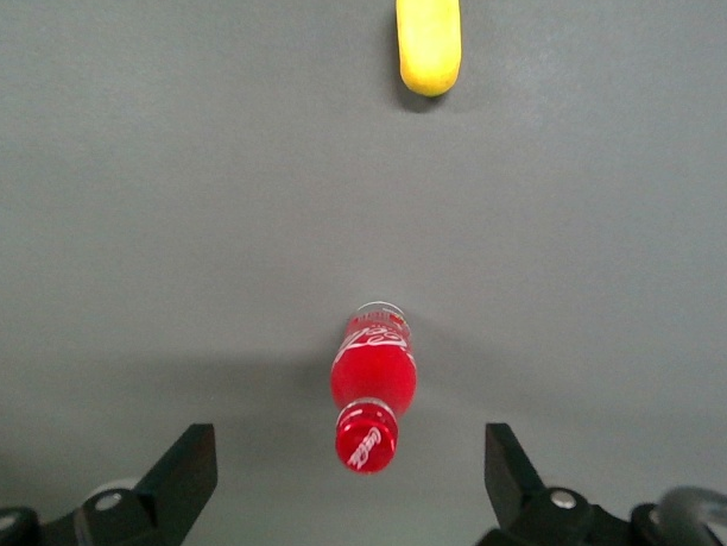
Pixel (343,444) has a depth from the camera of 20.0 cm.
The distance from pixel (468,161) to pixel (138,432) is 36.5 cm.
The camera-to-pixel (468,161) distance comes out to 36.4 cm.
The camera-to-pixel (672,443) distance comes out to 38.9 cm.
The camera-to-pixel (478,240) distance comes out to 37.2 cm.
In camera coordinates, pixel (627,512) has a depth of 39.9 cm.
